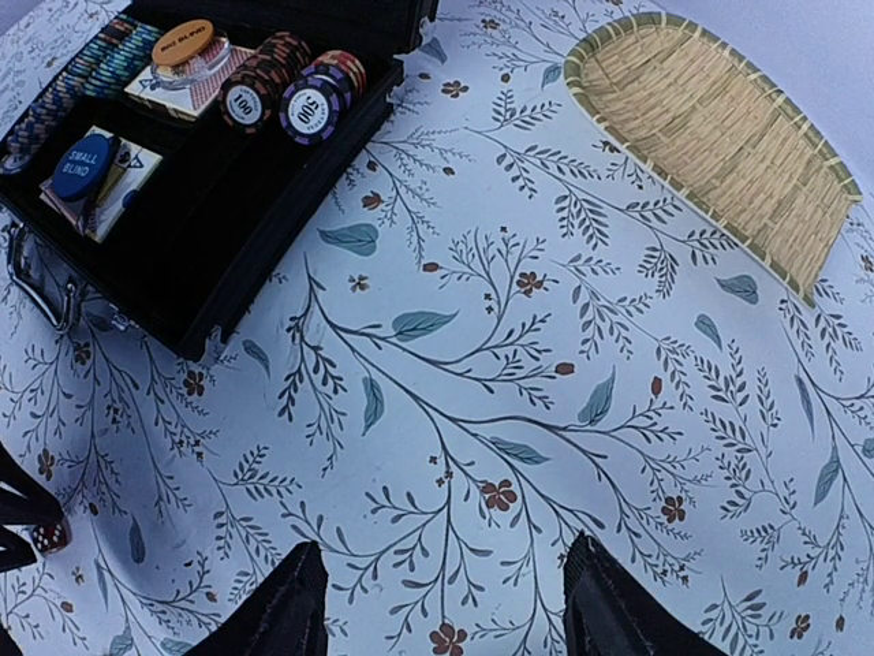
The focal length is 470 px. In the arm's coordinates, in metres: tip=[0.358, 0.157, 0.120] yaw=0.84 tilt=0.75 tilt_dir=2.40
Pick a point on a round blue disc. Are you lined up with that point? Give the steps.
Round blue disc: pixel (86, 163)
Going straight down, the gripper lands at: (443, 516)
Offset right in the image ≈ -0.216 m
Offset up in the image ≈ 0.189 m
Image right, in the arm's axes = (cos(yaw), sin(yaw)) = (cos(0.84), sin(0.84)) = (0.667, 0.745)
Image up, in the arm's axes = (-sin(yaw), cos(yaw)) = (-0.745, 0.667)
Move = offset right × image right + offset up × image up = -0.216 × (0.667, 0.745) + 0.189 × (-0.745, 0.667) = (-0.285, -0.035) m
Goal = tip + move = (0.358, 0.157) + (-0.285, -0.035) = (0.073, 0.122) m
Length of the move = √((-0.285)² + (-0.035)²) = 0.287 m
Lined up (within 0.02 m)? 0.287 ≥ 0.02, so no
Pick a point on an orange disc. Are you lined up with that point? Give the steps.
Orange disc: pixel (189, 37)
Going straight down, the gripper lands at: (443, 516)
Offset right in the image ≈ -0.172 m
Offset up in the image ≈ 0.295 m
Image right, in the arm's axes = (cos(yaw), sin(yaw)) = (cos(0.84), sin(0.84)) = (0.667, 0.745)
Image up, in the arm's axes = (-sin(yaw), cos(yaw)) = (-0.745, 0.667)
Move = offset right × image right + offset up × image up = -0.172 × (0.667, 0.745) + 0.295 × (-0.745, 0.667) = (-0.334, 0.069) m
Goal = tip + move = (0.358, 0.157) + (-0.334, 0.069) = (0.024, 0.226) m
Length of the move = √((-0.334)² + 0.069²) = 0.341 m
Lined up (within 0.02 m)? 0.341 ≥ 0.02, so no
